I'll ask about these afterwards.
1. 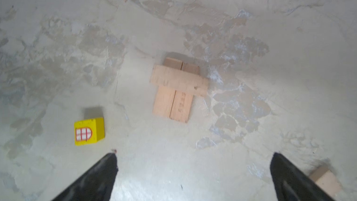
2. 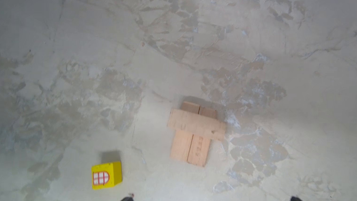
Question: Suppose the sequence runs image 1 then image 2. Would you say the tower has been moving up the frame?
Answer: No.

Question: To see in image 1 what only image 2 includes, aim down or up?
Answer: Up.

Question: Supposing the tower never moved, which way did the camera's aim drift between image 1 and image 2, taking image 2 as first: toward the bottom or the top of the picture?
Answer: The bottom.

